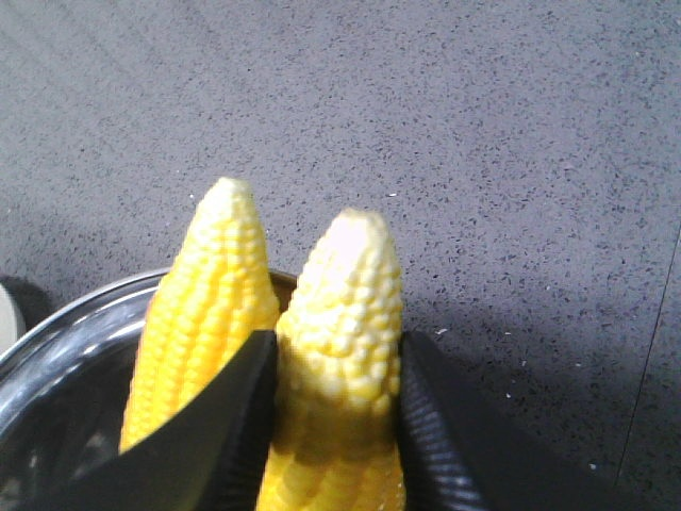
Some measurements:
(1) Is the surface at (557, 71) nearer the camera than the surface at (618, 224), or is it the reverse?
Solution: surface at (618, 224)
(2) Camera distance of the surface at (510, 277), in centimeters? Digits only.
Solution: 29.6
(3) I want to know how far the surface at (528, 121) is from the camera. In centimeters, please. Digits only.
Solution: 33.7
